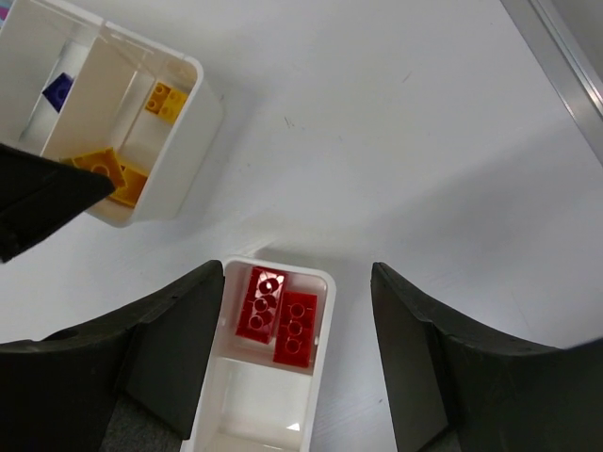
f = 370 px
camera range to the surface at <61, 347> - 6.3 cm
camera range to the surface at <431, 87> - 35.2 cm
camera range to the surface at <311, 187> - 35.9 cm
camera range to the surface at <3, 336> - 38.3 cm
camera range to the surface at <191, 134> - 31.5 cm
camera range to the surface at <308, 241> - 35.6 cm
